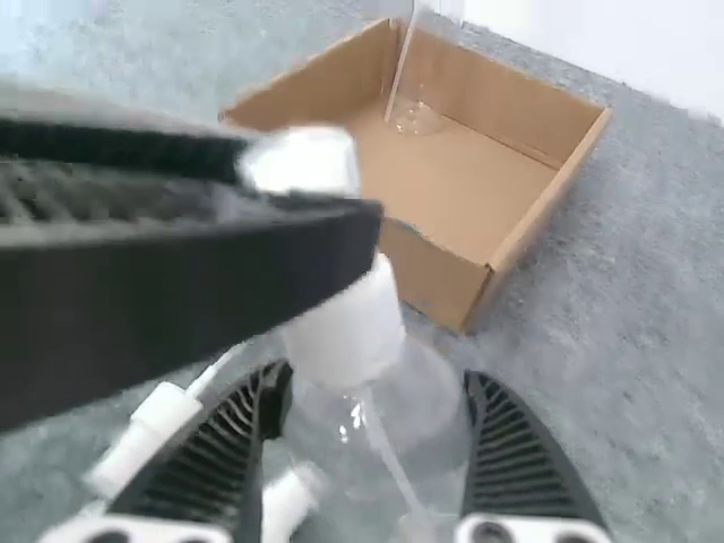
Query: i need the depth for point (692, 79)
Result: Roughly 40.4 cm from the viewpoint.
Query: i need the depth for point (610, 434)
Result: Roughly 23.1 cm from the viewpoint.
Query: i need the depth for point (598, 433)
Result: Roughly 23.1 cm from the viewpoint.
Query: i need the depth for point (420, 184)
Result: Roughly 33.6 cm from the viewpoint.
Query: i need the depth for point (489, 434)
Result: Roughly 10.7 cm from the viewpoint.
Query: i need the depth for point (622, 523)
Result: Roughly 20.9 cm from the viewpoint.
